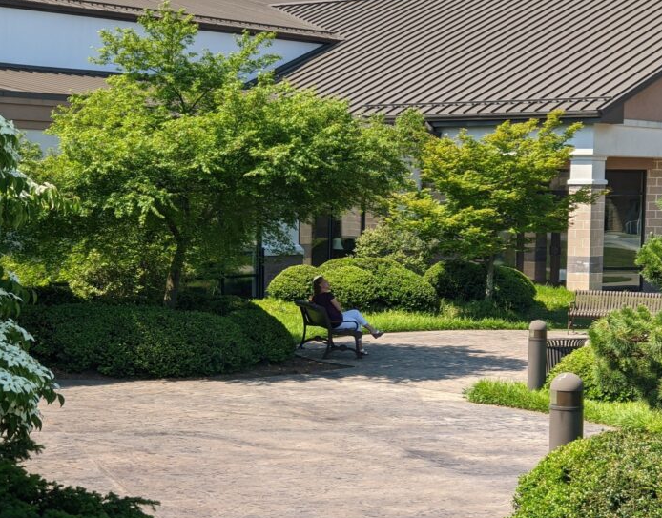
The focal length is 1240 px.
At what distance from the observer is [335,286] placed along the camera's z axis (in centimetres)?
2535

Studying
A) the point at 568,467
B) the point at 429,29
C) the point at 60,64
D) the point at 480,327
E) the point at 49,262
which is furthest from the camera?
the point at 429,29

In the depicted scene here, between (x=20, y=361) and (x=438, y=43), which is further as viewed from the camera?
(x=438, y=43)

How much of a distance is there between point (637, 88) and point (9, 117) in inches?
529

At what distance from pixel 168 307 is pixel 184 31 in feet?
14.0

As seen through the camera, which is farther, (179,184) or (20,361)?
(179,184)

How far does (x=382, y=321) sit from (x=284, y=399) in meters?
8.26

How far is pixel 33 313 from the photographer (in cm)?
1770

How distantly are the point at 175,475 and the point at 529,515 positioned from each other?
3.62 meters

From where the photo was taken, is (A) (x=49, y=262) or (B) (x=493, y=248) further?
(B) (x=493, y=248)

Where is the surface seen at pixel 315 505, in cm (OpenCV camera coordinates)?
(-13, 200, 1007)

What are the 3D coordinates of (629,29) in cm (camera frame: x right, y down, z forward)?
(733, -565, 3093)

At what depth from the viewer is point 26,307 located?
18.2 m

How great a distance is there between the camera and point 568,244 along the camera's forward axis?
1142 inches

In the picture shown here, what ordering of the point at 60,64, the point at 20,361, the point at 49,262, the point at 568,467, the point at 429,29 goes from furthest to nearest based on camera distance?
1. the point at 429,29
2. the point at 60,64
3. the point at 49,262
4. the point at 568,467
5. the point at 20,361

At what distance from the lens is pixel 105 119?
18.5 m

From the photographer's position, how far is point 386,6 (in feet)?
127

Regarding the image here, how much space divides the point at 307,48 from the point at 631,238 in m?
10.9

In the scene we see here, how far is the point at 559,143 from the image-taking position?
1012 inches

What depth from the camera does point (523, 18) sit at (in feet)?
112

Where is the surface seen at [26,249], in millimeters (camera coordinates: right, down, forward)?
(-4386, -138, 17814)

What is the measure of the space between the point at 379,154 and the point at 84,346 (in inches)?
206

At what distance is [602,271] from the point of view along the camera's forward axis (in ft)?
96.1
